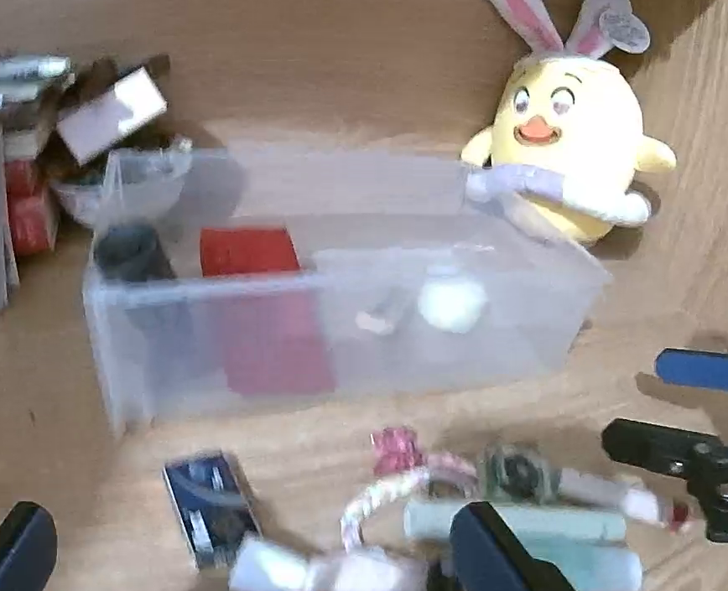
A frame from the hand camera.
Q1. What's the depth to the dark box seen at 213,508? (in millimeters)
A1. Around 178mm.

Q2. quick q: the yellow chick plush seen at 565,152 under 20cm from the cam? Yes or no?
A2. No.

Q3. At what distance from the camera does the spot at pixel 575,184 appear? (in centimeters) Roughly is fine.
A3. Roughly 38cm from the viewpoint.

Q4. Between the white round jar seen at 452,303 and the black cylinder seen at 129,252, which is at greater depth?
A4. Looks like the white round jar.

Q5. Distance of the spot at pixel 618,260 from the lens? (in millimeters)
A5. It's 480mm away.

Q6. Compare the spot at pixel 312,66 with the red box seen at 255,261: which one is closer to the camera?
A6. Looks like the red box seen at 255,261.

